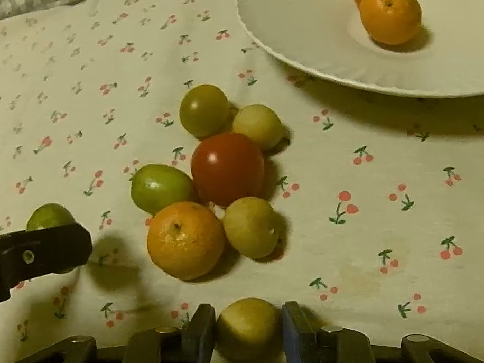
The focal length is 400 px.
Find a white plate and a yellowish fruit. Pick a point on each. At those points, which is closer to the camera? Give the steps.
White plate: pixel (302, 27), depth ≈ 23.5 cm
Yellowish fruit: pixel (248, 328), depth ≈ 13.0 cm
Comparison: 13.0 < 23.5
Closer to the camera: yellowish fruit
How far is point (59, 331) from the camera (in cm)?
19.1
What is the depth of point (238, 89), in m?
0.245
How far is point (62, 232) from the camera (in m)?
0.139
